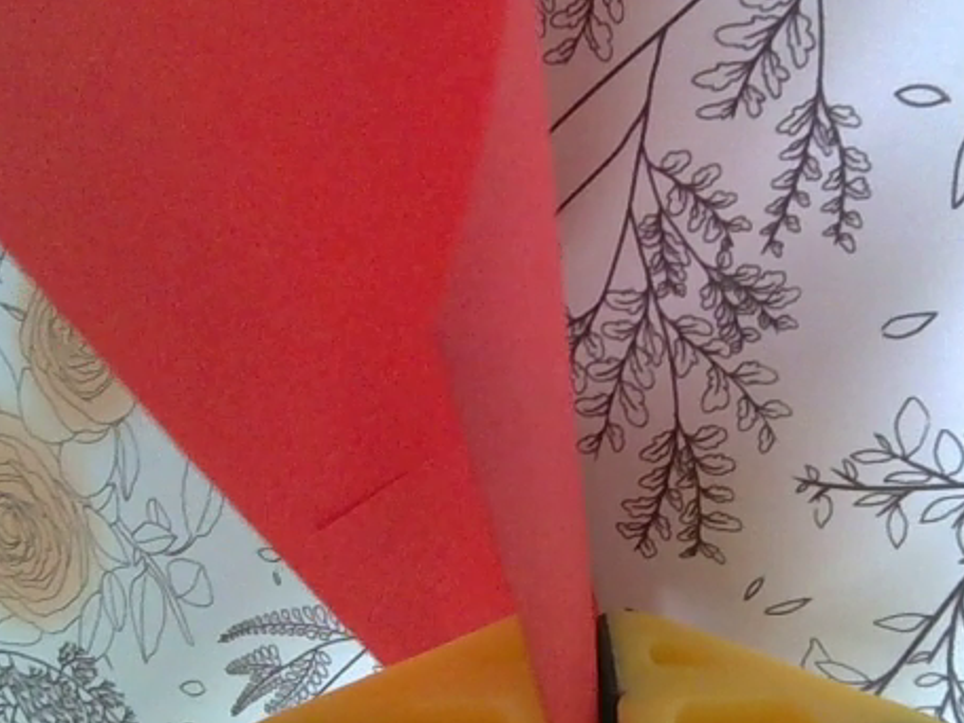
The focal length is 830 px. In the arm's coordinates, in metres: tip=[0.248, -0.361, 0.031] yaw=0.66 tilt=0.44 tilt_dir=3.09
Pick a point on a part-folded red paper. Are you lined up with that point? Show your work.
Part-folded red paper: at (271, 153)
Where the gripper would land: (628, 590)
Error right in the picture ≈ -0.040 m
Error up in the picture ≈ 0.056 m
Picture right, in the arm's axes = (cos(yaw), sin(yaw)) = (cos(0.66), sin(0.66)) = (0.790, 0.613)
Picture up, in the arm's axes = (-sin(yaw), cos(yaw)) = (-0.613, 0.790)
Move = error right × picture right + error up × picture up = -0.040 × (0.790, 0.613) + 0.056 × (-0.613, 0.790) = (-0.066, 0.020) m
New position = tip + move = (0.248, -0.361) + (-0.066, 0.020) = (0.182, -0.341) m
Length of the move = √((-0.066)² + 0.020²) = 0.069 m
Lined up (within 0.02 m)? 0.069 ≥ 0.02, so no
